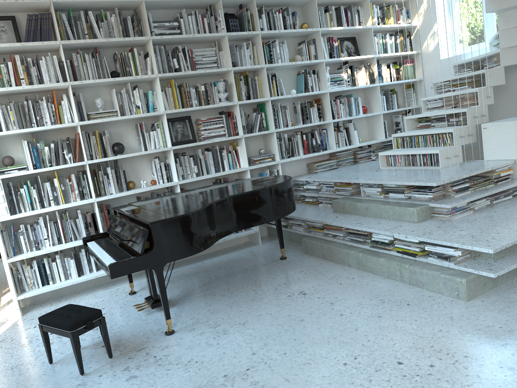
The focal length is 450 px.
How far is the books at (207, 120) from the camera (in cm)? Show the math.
Edges: (195, 121), (223, 117)
True size ~ 31.5 cm
Size in pixels = sqrt((223 - 195)**2 + (121 - 117)**2) = 28 px
Depth = focal length * true size / size in pixels = 450 * 31.5 / 28 = 506.2 cm
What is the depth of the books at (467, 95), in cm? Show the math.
Edges: (459, 95), (477, 94)
True size ~ 19.3 cm
Size in pixels = sqrt((477 - 459)**2 + (95 - 94)**2) = 18 px
Depth = focal length * true size / size in pixels = 450 * 19.3 / 18 = 482.5 cm
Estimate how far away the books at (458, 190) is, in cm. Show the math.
Edges: (445, 190), (468, 188)
True size ~ 20.9 cm
Size in pixels = sqrt((468 - 445)**2 + (190 - 188)**2) = 23 px
Depth = focal length * true size / size in pixels = 450 * 20.9 / 23 = 408.9 cm
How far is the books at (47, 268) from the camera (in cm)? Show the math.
Edges: (44, 256), (51, 284)
True size ~ 27.7 cm
Size in pixels = sqrt((51 - 44)**2 + (284 - 256)**2) = 29 px
Depth = focal length * true size / size in pixels = 450 * 27.7 / 29 = 429.8 cm
